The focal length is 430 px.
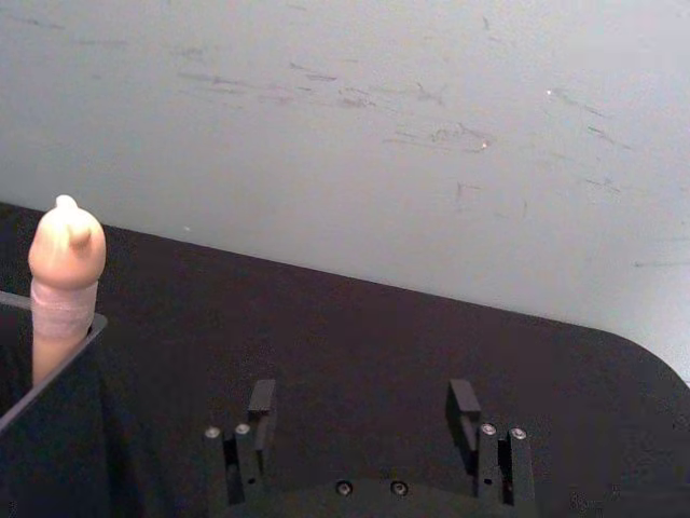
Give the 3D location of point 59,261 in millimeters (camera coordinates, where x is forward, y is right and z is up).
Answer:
(107, -72, -1)

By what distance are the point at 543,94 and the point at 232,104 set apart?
259mm

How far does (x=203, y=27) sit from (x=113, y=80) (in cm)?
9.7

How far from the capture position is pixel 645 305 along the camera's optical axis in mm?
414

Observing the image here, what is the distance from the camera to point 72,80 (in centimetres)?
37.4

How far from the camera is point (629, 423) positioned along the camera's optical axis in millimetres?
321

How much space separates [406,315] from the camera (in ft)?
1.264

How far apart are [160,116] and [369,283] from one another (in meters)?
0.247

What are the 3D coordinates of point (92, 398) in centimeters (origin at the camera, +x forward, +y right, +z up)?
(13.7, -8.2, -4.6)

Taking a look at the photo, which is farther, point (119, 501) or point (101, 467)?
point (119, 501)

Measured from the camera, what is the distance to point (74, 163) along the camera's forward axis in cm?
41.1

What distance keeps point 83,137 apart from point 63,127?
0.020 meters

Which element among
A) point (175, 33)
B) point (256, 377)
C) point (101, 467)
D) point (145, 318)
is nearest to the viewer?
point (101, 467)

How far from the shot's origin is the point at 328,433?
267mm

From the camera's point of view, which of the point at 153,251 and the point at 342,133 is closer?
the point at 342,133

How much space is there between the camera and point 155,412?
0.837ft

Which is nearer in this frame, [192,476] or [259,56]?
[192,476]

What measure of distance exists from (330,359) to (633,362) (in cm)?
28.4

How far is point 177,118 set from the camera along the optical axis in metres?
0.380

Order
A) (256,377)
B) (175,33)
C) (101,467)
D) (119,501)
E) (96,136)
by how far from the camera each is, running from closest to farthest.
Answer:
(101,467) < (119,501) < (256,377) < (175,33) < (96,136)

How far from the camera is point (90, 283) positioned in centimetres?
11.5

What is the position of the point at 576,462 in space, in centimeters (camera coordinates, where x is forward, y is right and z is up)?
(28.3, 15.7, -13.7)

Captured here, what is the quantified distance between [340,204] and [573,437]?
26.4cm
